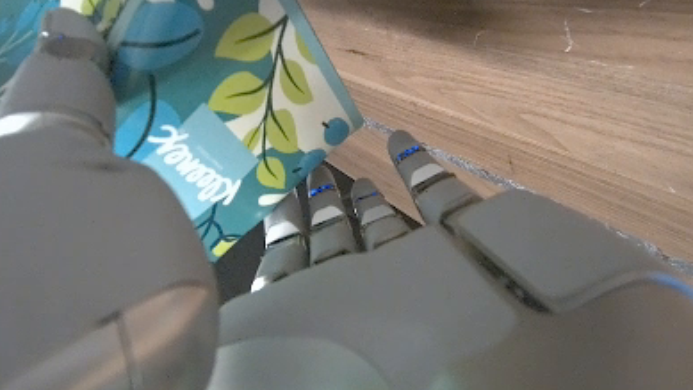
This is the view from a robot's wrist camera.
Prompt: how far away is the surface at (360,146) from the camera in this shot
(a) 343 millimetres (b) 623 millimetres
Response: (b)

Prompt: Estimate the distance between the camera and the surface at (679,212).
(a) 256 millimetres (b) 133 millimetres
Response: (a)

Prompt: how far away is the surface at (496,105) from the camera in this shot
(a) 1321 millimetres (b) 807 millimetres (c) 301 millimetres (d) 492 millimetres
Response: (c)

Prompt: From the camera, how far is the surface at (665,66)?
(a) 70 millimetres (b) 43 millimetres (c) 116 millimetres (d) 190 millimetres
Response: (d)

